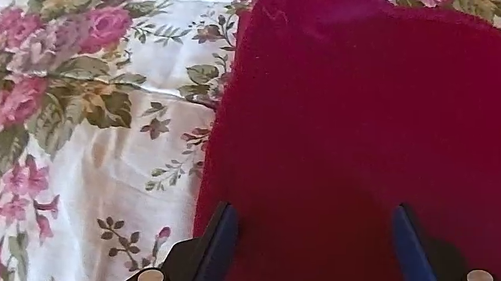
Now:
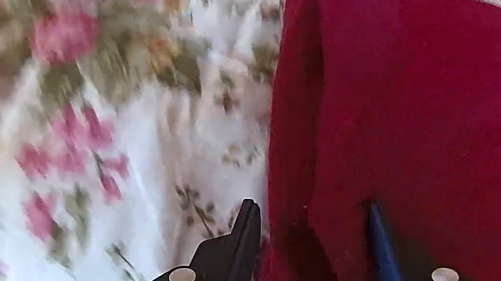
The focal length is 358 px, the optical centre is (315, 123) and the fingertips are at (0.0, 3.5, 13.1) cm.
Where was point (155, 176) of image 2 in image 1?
[79, 211]
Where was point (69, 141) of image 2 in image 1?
[15, 191]
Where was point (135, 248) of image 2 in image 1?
out of view
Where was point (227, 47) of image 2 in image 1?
[161, 75]
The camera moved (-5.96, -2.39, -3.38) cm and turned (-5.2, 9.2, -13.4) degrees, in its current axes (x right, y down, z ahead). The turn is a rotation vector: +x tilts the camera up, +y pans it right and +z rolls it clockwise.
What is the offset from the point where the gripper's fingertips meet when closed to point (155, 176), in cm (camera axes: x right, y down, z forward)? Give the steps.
In image 1: (79, 211)
Lens distortion: too large to triangulate
Depth by eye ≈ 15.3 cm
Right of the camera ≈ -7.4 cm
Down from the camera ≈ 2.4 cm
From the fingertips = (right, down, depth) - fingertips = (-7.4, 2.4, 15.3) - (0.0, 3.5, 13.1) = (-7.4, -1.1, 2.2) cm
Is that point where the fingertips would close? no
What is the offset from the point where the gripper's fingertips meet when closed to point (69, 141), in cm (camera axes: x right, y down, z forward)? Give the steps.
In image 1: (15, 191)
Lens distortion: too large to triangulate
Depth by eye ≈ 14.2 cm
Right of the camera ≈ -11.8 cm
Down from the camera ≈ 0.8 cm
From the fingertips = (right, down, depth) - fingertips = (-11.8, 0.8, 14.2) - (0.0, 3.5, 13.1) = (-11.8, -2.7, 1.1) cm
Is that point where the fingertips would close? no
